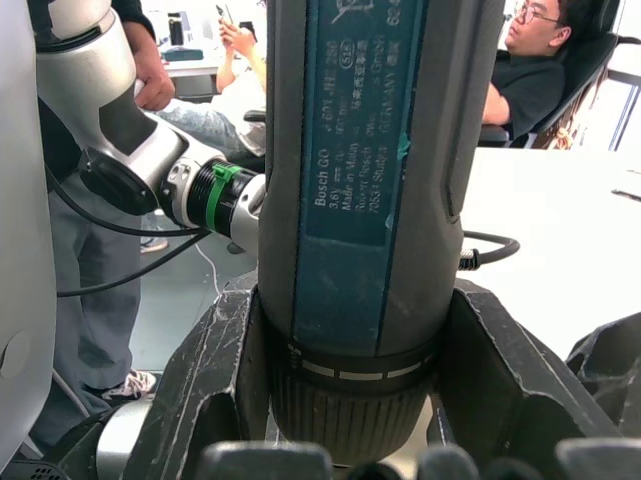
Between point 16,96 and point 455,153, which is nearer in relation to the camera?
point 455,153

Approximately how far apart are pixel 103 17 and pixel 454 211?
268 mm

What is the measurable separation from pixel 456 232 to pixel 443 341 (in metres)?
0.024

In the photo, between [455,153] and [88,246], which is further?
[88,246]

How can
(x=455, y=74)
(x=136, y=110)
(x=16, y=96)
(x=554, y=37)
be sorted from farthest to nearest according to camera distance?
(x=554, y=37)
(x=136, y=110)
(x=16, y=96)
(x=455, y=74)

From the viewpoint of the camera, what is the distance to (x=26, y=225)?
0.194 m

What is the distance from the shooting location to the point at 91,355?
882 mm

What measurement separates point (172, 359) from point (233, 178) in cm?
22.6

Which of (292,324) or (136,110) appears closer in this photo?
(292,324)

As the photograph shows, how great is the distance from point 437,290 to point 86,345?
0.990 m

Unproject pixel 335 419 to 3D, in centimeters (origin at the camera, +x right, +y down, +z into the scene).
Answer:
(0.2, 3.5, 7.6)

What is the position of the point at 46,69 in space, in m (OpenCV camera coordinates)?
(-0.169, -0.104, 0.236)

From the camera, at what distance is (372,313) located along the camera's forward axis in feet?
0.218

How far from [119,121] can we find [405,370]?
0.274m

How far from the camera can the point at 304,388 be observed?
0.247 ft

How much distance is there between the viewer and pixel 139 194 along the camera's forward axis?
285 mm

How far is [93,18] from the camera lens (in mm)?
232

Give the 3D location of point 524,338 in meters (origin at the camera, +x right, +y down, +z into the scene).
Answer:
(0.033, 0.016, 0.065)

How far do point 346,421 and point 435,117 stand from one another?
0.189 ft

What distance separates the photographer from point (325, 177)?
0.061 m

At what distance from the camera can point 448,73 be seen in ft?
0.185

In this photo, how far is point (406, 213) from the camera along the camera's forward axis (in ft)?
0.200

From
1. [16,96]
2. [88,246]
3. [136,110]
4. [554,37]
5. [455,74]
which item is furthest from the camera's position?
[554,37]
